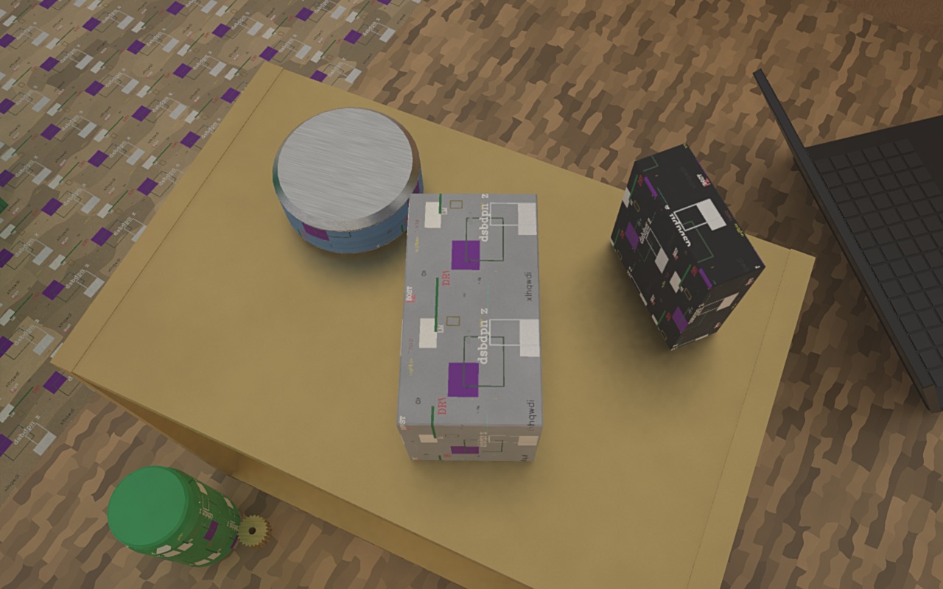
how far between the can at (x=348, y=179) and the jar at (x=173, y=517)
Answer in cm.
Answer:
30.0
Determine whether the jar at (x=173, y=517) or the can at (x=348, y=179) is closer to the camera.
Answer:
can
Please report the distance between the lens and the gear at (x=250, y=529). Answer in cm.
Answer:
65.9
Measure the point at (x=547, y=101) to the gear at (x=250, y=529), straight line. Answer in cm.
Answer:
55.3
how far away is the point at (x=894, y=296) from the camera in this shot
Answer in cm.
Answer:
74.4
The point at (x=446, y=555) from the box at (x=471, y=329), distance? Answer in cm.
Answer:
36.6
